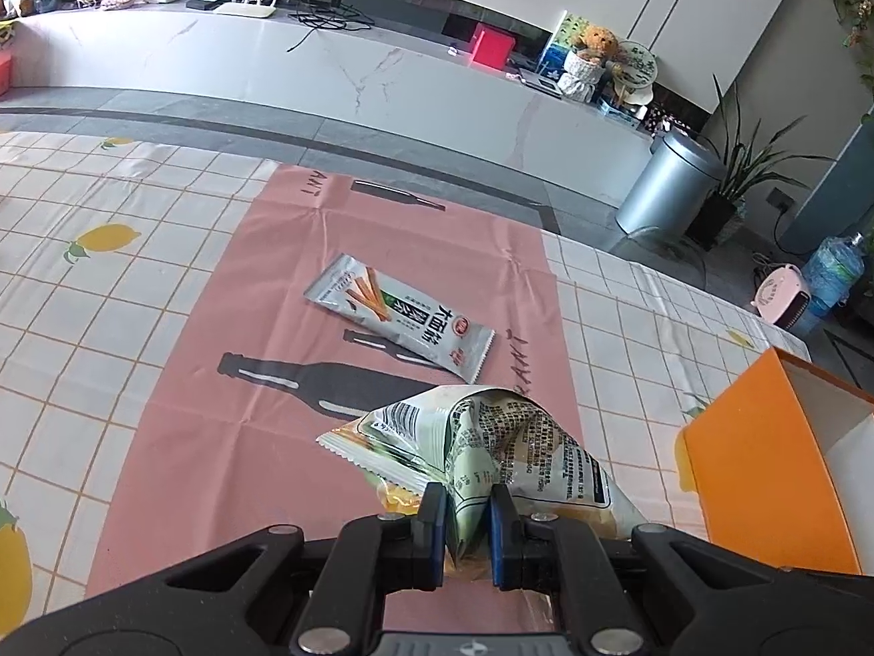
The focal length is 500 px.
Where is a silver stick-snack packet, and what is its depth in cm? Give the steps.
Location: (404, 319)
Opposite edges: (322, 274), (486, 358)
Span in pixels = √((486 − 322)² + (358 − 274)²) = 184 px
Physical span ≈ 14.2 cm
Distance from the camera = focal length × physical span / span in pixels = 500 × 14.2 / 184 = 38.6 cm
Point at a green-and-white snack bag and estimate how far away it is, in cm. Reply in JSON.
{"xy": [505, 439], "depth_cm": 15.3}
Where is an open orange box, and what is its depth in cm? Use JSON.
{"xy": [772, 466], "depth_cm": 30.2}
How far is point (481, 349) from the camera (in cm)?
37.8
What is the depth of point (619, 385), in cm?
41.8
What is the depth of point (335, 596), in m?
0.070
